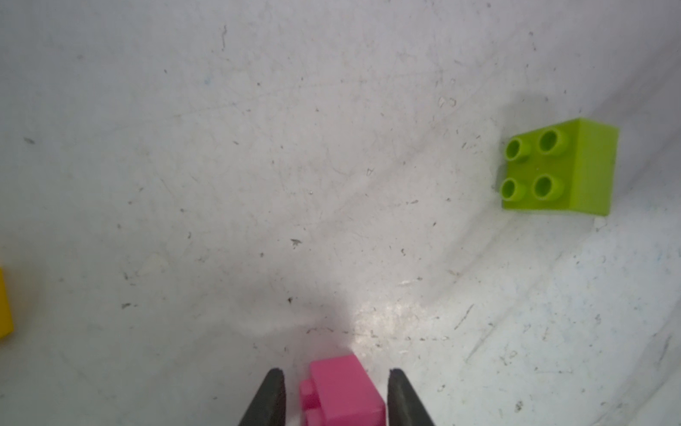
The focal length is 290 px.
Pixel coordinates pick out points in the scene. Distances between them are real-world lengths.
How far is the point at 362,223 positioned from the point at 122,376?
0.311ft

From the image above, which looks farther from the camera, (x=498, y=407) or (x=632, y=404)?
(x=632, y=404)

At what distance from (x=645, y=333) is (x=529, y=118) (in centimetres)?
13.6

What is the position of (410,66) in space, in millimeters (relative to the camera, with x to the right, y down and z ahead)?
(28, -54, 117)

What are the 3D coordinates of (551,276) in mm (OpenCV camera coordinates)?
(102, 29, 142)

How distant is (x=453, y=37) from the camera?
12.2cm

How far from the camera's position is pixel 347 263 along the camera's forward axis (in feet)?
0.37

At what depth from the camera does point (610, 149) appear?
0.11 m

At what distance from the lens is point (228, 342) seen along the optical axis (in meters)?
0.10

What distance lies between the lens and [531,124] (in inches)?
5.31

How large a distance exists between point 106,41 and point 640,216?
0.813 ft

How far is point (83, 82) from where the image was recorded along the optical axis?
0.09 metres

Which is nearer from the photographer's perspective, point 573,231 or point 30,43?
point 30,43

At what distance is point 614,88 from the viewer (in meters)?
0.15

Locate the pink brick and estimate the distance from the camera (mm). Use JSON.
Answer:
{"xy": [344, 405], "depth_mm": 89}

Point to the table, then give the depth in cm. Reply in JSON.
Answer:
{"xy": [221, 137], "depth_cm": 9.8}

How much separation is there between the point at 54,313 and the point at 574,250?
212 millimetres

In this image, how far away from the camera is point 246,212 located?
10.2cm

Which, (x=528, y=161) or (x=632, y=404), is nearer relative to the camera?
(x=528, y=161)
